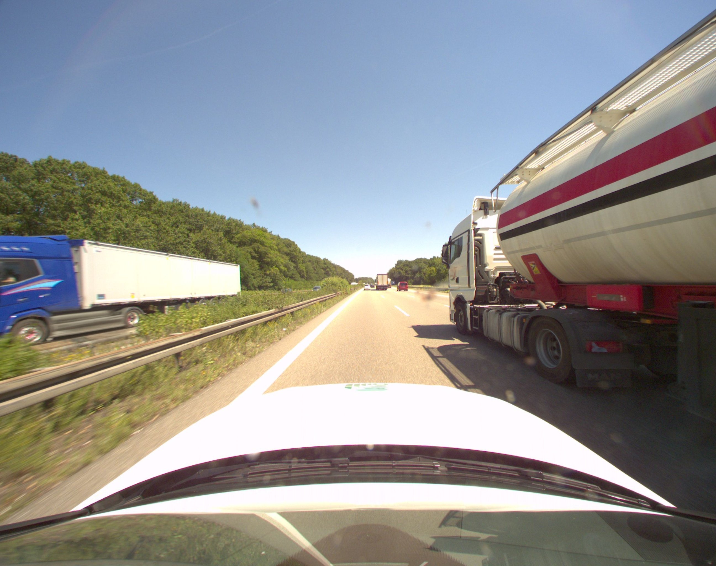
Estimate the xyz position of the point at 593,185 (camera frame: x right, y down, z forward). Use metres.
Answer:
(2.79, -1.15, 3.24)

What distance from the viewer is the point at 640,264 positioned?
305 cm

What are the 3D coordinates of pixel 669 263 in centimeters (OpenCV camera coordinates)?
(316, -18, 276)

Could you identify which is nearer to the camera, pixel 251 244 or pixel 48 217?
pixel 48 217

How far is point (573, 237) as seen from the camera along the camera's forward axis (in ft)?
12.2

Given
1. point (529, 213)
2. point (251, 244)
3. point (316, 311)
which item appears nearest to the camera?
point (529, 213)

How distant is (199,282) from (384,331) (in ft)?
51.9

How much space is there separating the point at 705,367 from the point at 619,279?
51.7 inches

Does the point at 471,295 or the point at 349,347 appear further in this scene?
the point at 471,295

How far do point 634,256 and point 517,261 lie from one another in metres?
3.34

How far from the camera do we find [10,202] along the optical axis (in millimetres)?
36377

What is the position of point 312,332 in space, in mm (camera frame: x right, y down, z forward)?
(-1622, 1601, 8520)

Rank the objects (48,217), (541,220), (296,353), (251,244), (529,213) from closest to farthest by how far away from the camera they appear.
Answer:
(541,220)
(529,213)
(296,353)
(48,217)
(251,244)

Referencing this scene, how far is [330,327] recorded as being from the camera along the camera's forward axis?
376 inches

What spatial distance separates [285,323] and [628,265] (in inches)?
363

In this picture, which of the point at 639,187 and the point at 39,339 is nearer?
the point at 639,187

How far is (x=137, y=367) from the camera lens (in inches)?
155

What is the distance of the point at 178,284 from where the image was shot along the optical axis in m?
16.6

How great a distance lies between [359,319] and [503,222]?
688 centimetres

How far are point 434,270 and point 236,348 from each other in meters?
74.1

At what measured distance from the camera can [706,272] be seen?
2559 mm

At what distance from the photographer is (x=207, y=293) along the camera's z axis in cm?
1962

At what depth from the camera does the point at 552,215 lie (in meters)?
3.95
